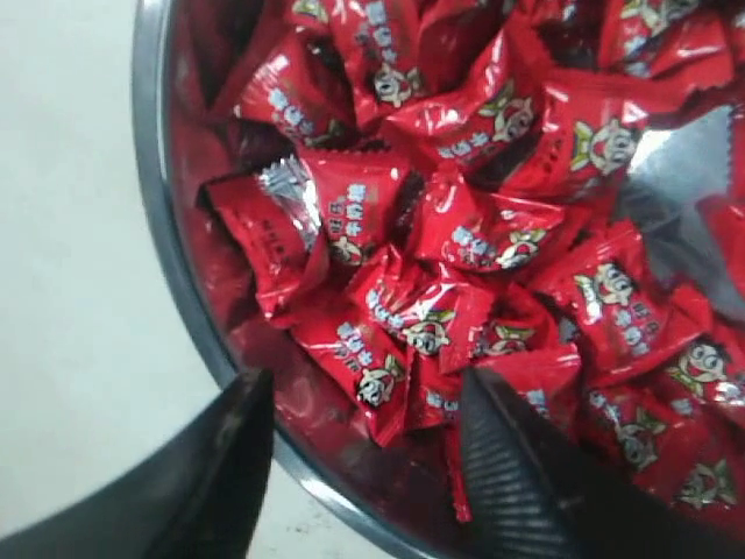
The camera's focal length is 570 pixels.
the red candy seen at (353, 349) approach depth from the jaw tips: 4.0 cm
fingertip-to-red candy seen at (353, 349) lateral offset: left: 0.4 cm
